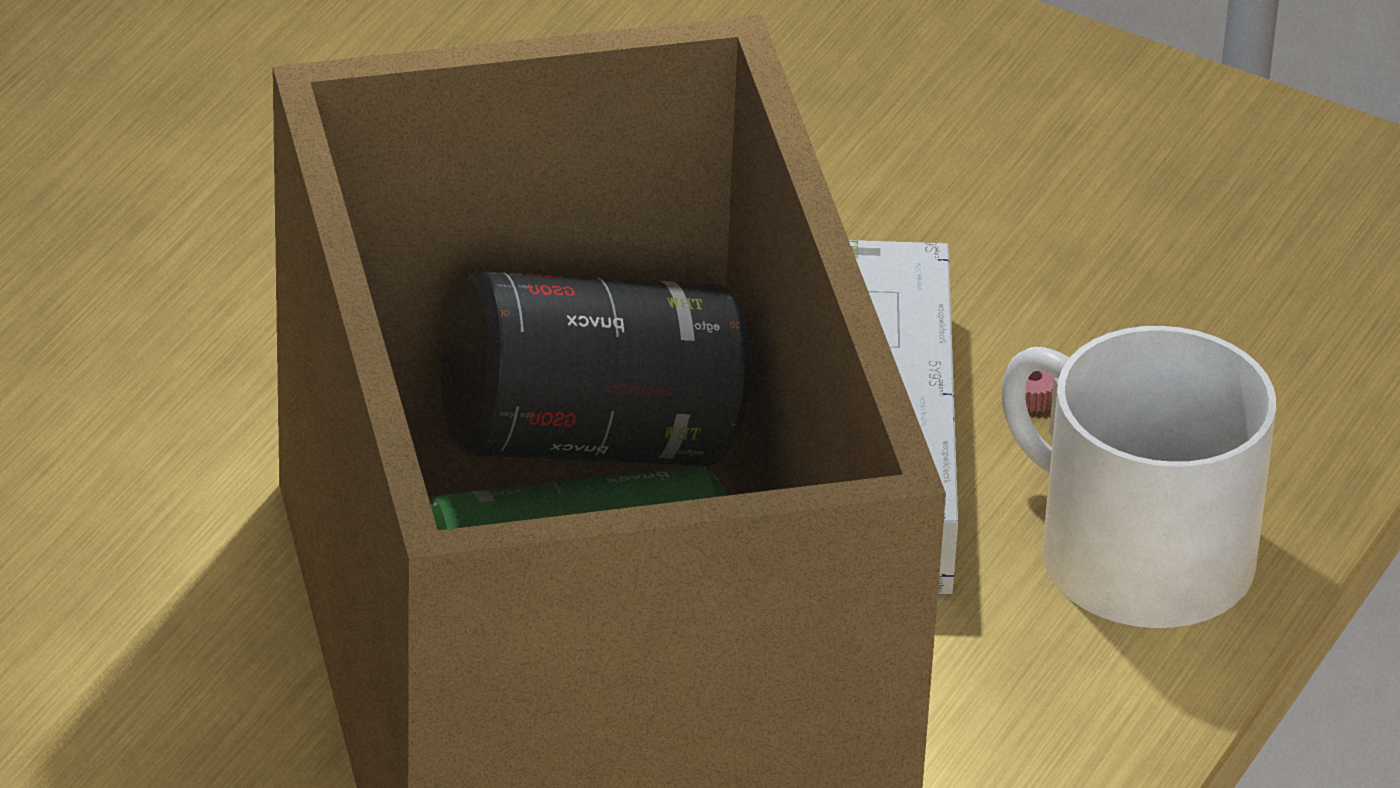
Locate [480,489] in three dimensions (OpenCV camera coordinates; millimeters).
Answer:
(-92, 40, 2502)

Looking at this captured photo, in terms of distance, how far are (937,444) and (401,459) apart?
0.36 metres

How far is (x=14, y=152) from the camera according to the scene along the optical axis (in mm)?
2673

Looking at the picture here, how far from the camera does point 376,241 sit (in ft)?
7.92

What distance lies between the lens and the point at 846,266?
2278mm

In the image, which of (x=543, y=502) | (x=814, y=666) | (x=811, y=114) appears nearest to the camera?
(x=814, y=666)

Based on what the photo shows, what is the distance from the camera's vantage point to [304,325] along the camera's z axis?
7.739 ft

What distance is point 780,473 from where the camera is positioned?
2406 mm

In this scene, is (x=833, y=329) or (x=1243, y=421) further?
(x=1243, y=421)

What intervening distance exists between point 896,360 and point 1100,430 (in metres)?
0.09

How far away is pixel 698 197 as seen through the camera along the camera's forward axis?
2.44 m

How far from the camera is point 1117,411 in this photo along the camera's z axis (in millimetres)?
2489

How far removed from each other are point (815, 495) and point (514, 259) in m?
0.30

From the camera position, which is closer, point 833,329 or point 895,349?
point 833,329

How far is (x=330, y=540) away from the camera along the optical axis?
2356 millimetres

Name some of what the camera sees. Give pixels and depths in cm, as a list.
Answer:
- mug (1150, 471): 240.0 cm

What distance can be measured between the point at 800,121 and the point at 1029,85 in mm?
407

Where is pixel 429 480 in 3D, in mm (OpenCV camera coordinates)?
(-114, 36, 2504)
